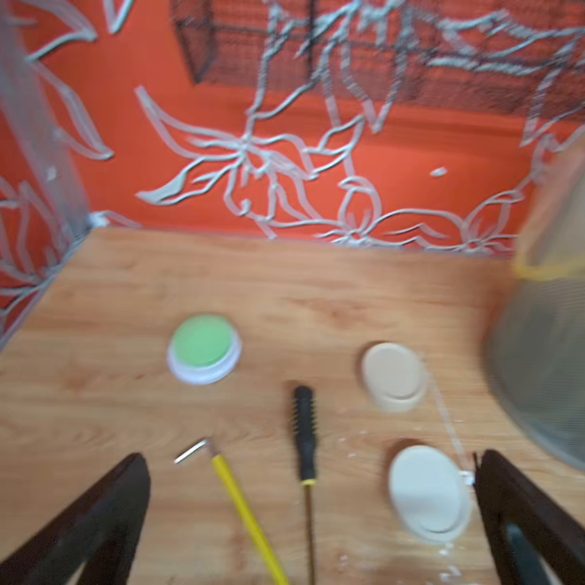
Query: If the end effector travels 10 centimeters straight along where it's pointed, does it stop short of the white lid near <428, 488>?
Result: yes
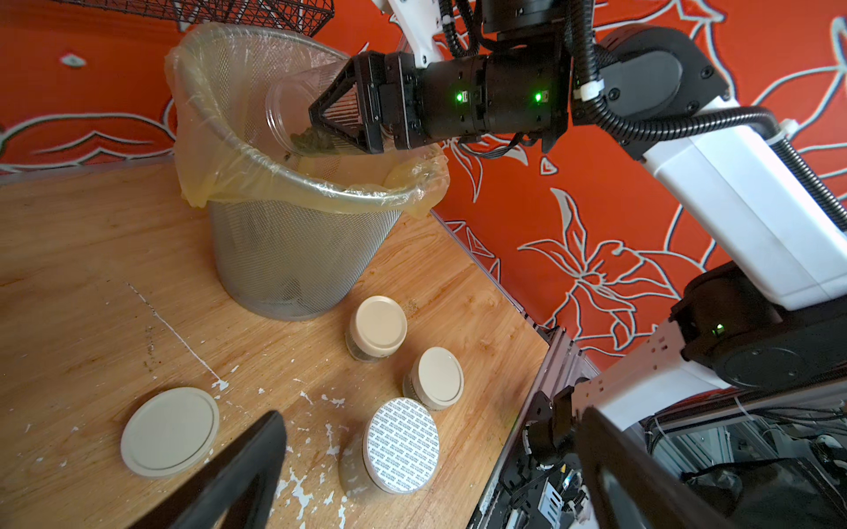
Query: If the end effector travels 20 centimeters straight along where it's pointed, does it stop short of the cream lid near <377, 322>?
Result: yes
